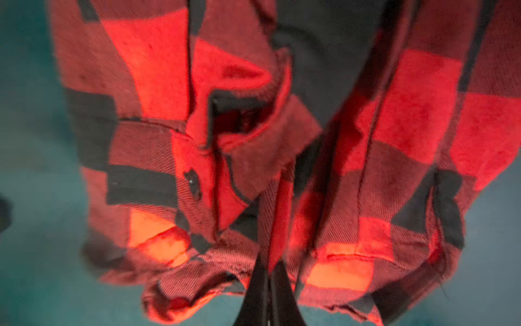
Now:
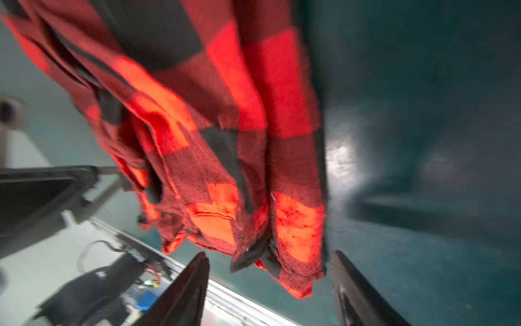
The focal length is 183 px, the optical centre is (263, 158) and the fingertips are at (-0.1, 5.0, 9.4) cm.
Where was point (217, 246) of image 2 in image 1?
[321, 298]
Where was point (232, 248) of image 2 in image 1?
[352, 296]
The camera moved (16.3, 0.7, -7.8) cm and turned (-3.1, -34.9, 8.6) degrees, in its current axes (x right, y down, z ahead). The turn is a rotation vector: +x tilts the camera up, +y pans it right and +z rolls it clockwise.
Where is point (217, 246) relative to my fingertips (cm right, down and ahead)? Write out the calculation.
Same point in image 1: (321, 298)
Lens distortion: small
Corrected for the turn = (321, 298) rotated by (3.1, 34.9, -8.6) degrees = (531, 335)
Parallax in x = 531 - 217 = 314 px
Pixels from centre = 531 - 263 = 268 px
Depth = (focal length * move right - pixels from centre * move ahead) / parallax = (183 * 16.3 - 268 * (-7.8)) / 314 = (2982.9 - (-2090.4)) / 314 = 5073.3 / 314 = 16.2 cm
Right of the camera ≈ -4.0 cm
Down from the camera ≈ 7.3 cm
From the fingertips = (right, down, depth) - fingertips = (-4.0, 7.3, 16.2) - (-0.1, 5.0, 9.4) = (-3.9, 2.3, 6.8) cm
If I closed now, would that point be between the fingertips? no
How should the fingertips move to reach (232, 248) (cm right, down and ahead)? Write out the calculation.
Same point in image 1: (352, 296)
Lens distortion: small
Corrected for the turn = (352, 296) rotated by (3.1, 34.9, -8.6) degrees = (625, 356)
Parallax in x = 625 - 232 = 393 px
Pixels from centre = 625 - 263 = 362 px
Depth = (focal length * move right - pixels from centre * move ahead) / parallax = (183 * 16.3 - 362 * (-7.8)) / 393 = (2982.9 - (-2823.6)) / 393 = 5806.5 / 393 = 14.8 cm
Right of the camera ≈ -2.5 cm
Down from the camera ≈ 6.8 cm
From the fingertips = (right, down, depth) - fingertips = (-2.5, 6.8, 14.8) - (-0.1, 5.0, 9.4) = (-2.4, 1.8, 5.4) cm
If I closed now, would that point be between the fingertips? no
